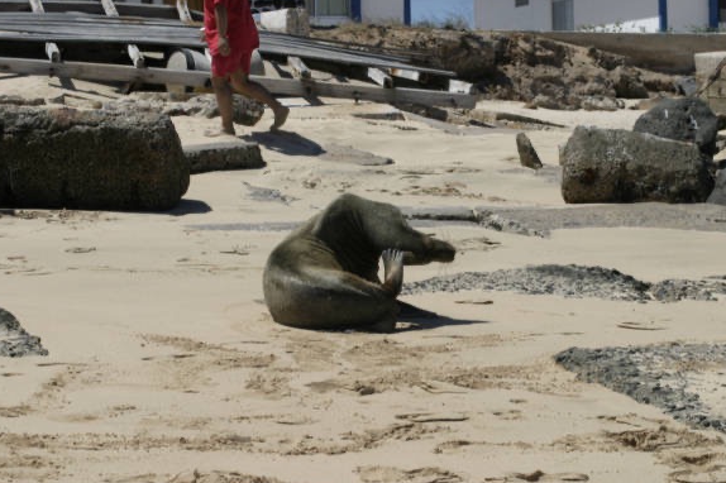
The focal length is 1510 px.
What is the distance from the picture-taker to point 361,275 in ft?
21.0

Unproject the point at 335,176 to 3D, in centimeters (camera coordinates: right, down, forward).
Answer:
(-23, -54, 1257)

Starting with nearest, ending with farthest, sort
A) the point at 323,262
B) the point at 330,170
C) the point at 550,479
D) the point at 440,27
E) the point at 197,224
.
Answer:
1. the point at 550,479
2. the point at 323,262
3. the point at 197,224
4. the point at 330,170
5. the point at 440,27

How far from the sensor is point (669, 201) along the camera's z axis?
11.3 m

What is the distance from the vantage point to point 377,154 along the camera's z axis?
1458cm

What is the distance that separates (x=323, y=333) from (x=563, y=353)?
1118mm

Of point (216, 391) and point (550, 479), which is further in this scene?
point (216, 391)

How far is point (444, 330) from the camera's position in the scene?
19.5 ft

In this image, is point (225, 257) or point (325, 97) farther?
point (325, 97)

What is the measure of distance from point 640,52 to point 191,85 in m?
12.7

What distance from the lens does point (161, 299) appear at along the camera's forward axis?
6.63 m

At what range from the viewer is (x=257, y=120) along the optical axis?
15.6 m

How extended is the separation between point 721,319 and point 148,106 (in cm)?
1021

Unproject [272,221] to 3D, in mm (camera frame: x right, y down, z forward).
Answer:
(-588, -127, 9790)

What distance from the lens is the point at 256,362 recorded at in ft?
16.9

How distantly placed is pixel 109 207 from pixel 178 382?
5940 mm

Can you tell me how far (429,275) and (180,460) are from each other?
3.93 m

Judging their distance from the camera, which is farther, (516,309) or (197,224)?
(197,224)

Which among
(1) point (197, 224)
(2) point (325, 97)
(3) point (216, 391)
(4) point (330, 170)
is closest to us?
(3) point (216, 391)

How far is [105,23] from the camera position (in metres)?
20.5

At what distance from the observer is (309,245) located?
6.32 metres

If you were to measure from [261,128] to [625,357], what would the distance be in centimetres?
1062

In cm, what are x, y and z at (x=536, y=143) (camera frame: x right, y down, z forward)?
(184, -104, 1596)
